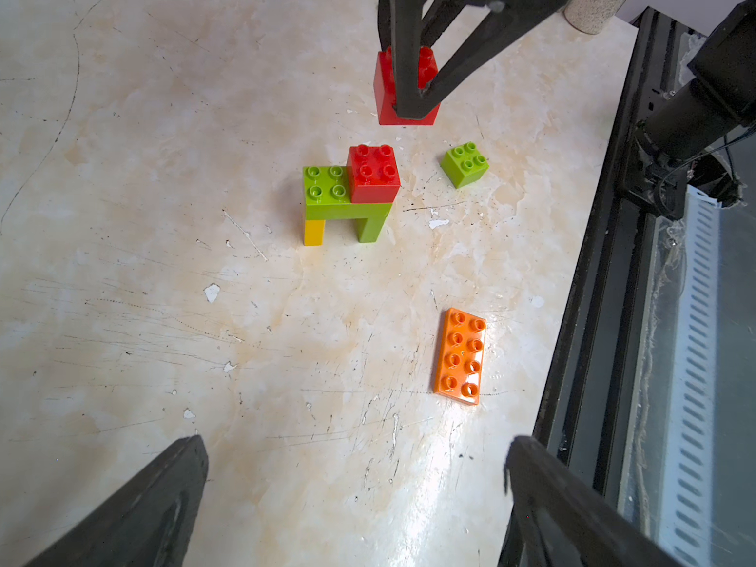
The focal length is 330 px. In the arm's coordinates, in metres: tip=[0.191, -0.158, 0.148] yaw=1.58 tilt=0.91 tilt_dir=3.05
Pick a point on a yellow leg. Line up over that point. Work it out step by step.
Yellow leg: pixel (312, 225)
Where the gripper would land: (325, 443)
Offset right in the picture: about -0.015 m
Offset up in the picture: about 0.142 m
Picture right, in the arm's axes = (cos(yaw), sin(yaw)) = (cos(1.58), sin(1.58)) = (-0.009, 1.000)
Picture up, in the arm's axes = (-sin(yaw), cos(yaw)) = (-1.000, -0.009)
Move = offset right * picture right + offset up * picture up = -0.015 * (-0.009, 1.000) + 0.142 * (-1.000, -0.009) = (-0.142, -0.016) m
Target = tip + move = (0.191, -0.158) + (-0.142, -0.016) = (0.049, -0.174) m
Length of the move = sqrt((-0.142)^2 + (-0.016)^2) = 0.143 m
Already lined up (within 0.02 m)? 0.143 >= 0.02, so no
